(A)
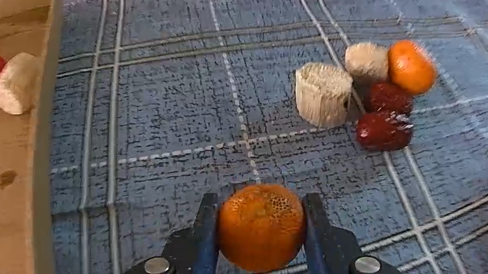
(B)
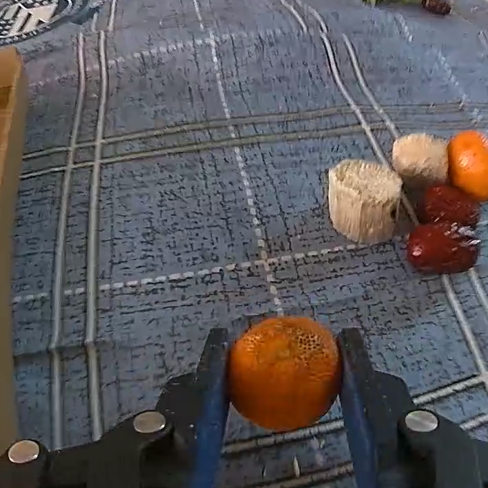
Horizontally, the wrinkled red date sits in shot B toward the right.
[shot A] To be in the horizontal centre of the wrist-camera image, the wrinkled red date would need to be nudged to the left.
